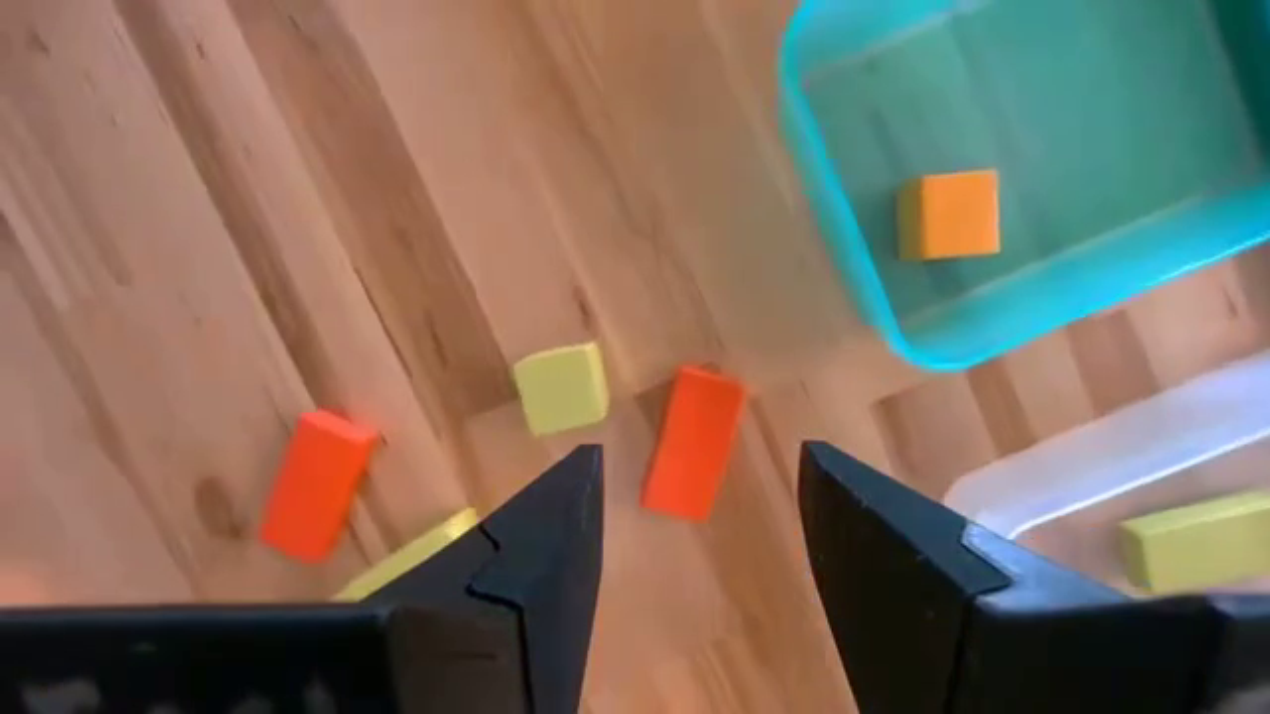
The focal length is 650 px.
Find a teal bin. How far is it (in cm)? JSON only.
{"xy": [1086, 96], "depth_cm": 25.9}
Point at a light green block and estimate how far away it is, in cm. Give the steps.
Pixel: (558, 375)
Opposite edges: (523, 398), (604, 379)
Size in pixels = √((604 - 523)² + (398 - 379)²) = 83 px
Actual size ≈ 3.2 cm
Distance = focal length × actual size / size in pixels = 650 × 3.2 / 83 = 25.1 cm
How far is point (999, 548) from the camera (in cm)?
6.8
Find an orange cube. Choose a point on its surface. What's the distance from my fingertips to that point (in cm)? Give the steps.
Where the fingertips would meet: pixel (711, 469), depth ≈ 10.9 cm
Orange cube: pixel (949, 207), depth ≈ 23.6 cm
Forward = object depth - fingertip depth = 23.6 - 10.9 = 12.7 cm
Right of the fingertips ≈ 10.0 cm
Down from the fingertips ≈ -7.5 cm
Distance = √(forward² + right² + down²) = √(12.7² + 10.0² + (-7.5)²) = 17.8 cm
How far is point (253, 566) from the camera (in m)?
0.295
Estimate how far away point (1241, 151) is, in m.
0.257
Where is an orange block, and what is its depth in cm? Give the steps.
Pixel: (332, 445)
Opposite edges: (289, 556), (342, 419)
Size in pixels = √((342 - 289)² + (556 - 419)²) = 147 px
Actual size ≈ 6.6 cm
Distance = focal length × actual size / size in pixels = 650 × 6.6 / 147 = 29.2 cm
